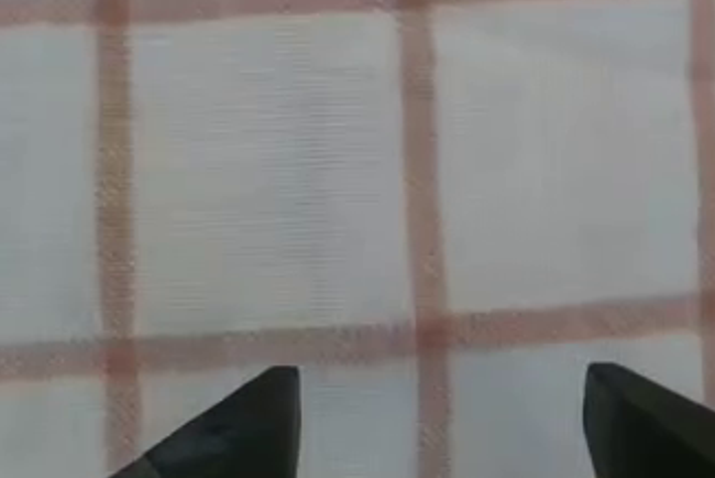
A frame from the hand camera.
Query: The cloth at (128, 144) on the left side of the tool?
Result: yes
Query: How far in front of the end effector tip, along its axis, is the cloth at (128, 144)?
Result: 1.6 in
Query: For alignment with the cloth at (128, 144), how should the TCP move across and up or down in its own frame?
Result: left 2.3 in, up 1.3 in
